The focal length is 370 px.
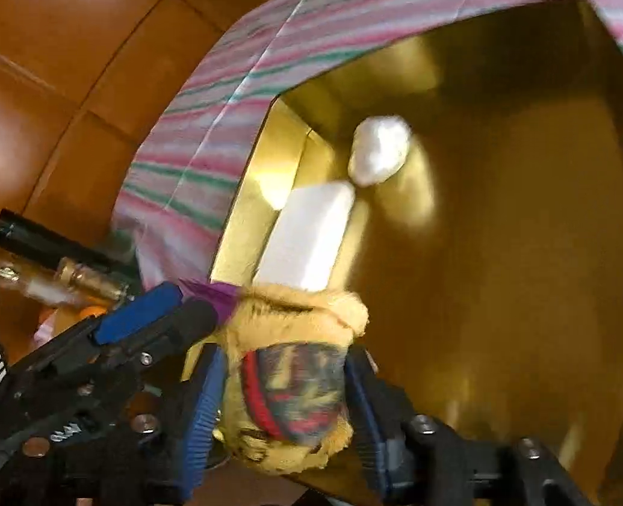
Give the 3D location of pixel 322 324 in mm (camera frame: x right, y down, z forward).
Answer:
(4, 24, 123)

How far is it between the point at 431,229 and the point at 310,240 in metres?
0.08

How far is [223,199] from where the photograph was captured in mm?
392

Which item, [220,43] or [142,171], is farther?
[220,43]

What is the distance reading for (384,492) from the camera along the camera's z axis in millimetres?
66

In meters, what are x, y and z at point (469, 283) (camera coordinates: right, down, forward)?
(0.088, 0.017, 0.192)

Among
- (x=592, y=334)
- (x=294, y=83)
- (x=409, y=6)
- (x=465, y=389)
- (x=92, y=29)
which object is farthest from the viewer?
(x=92, y=29)

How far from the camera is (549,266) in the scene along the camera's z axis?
165 millimetres

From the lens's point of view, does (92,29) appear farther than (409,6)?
Yes

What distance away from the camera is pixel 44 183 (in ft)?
2.20

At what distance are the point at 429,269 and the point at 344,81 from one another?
172mm

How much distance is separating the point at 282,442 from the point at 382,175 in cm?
18.1

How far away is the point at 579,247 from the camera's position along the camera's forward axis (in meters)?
0.16

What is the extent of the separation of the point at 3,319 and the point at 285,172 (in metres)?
0.78

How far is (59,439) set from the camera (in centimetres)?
9.9

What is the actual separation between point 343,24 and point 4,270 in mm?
659

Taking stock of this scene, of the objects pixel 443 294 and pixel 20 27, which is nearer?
pixel 443 294

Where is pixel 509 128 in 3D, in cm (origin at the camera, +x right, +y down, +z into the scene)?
(13.2, -8.1, 20.9)

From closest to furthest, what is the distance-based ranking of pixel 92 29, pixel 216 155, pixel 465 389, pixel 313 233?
pixel 465 389 < pixel 313 233 < pixel 216 155 < pixel 92 29

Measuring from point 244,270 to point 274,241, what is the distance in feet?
0.10

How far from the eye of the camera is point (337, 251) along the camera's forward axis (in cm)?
25.7

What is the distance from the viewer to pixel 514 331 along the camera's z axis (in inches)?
6.49

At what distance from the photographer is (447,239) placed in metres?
0.21
